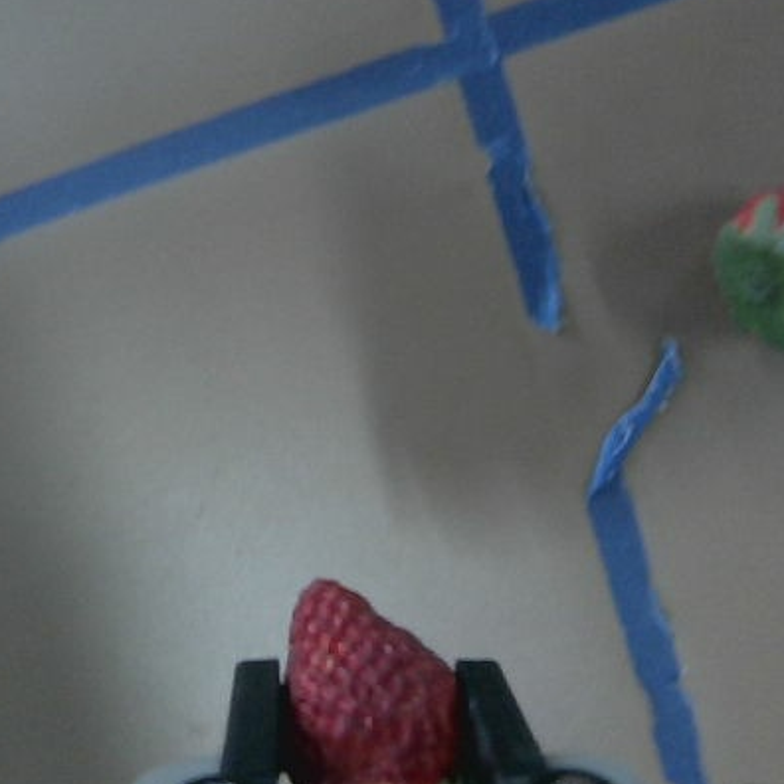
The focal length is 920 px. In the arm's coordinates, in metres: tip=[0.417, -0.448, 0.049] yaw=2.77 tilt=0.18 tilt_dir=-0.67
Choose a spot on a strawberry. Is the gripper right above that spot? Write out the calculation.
Strawberry: at (369, 703)
Where the gripper would land: (367, 718)
Offset right in the image ≈ 0.003 m
Offset up in the image ≈ 0.011 m
Image right, in the arm's axes = (cos(yaw), sin(yaw)) = (cos(2.77), sin(2.77)) = (-0.932, 0.363)
Image up, in the arm's axes = (-sin(yaw), cos(yaw)) = (-0.363, -0.932)
Move = offset right × image right + offset up × image up = 0.003 × (-0.932, 0.363) + 0.011 × (-0.363, -0.932) = (-0.007, -0.009) m
Goal = tip + move = (0.417, -0.448) + (-0.007, -0.009) = (0.410, -0.457) m
Length of the move = √((-0.007)² + (-0.009)²) = 0.011 m
Lined up (within 0.02 m)? 0.011 < 0.02, so yes
